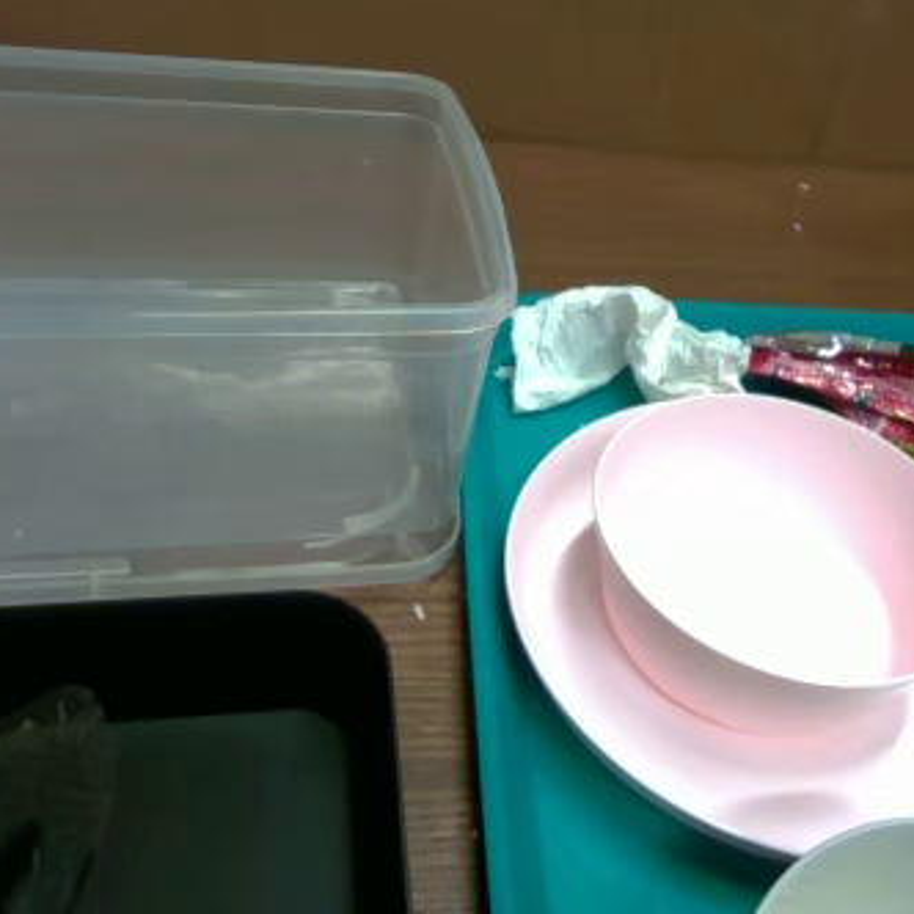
Would the gripper's fingertips be past the smaller pink dish @ [794, 565] after a 35 centimeters push forward? (Y/N) Y.
Vertically in the frame, which direction is the bowl @ [890, 868] from the smaller pink dish @ [794, 565]: down or up? Down.
Left or right: which lateral move takes the gripper away from the smaller pink dish @ [794, 565]? Left.
